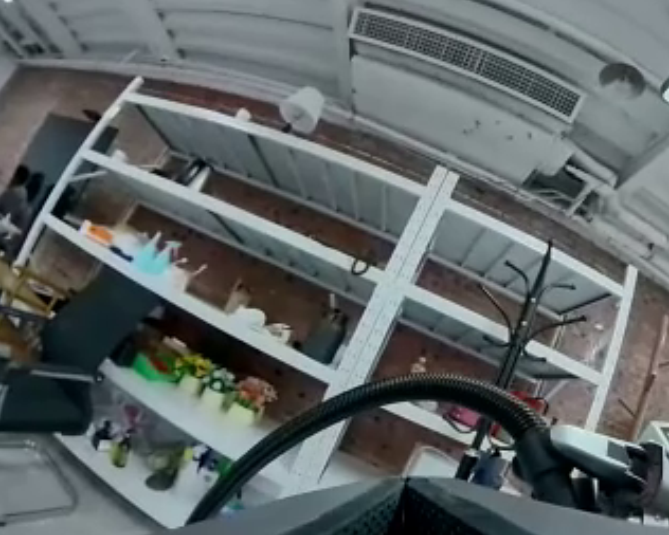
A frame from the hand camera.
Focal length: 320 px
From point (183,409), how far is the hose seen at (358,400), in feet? Approx. 4.3ft
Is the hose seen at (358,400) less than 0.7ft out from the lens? No
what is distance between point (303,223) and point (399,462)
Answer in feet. Approx. 5.2ft
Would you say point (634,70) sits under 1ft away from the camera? No
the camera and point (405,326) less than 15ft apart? Yes
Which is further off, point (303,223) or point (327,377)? Point (303,223)
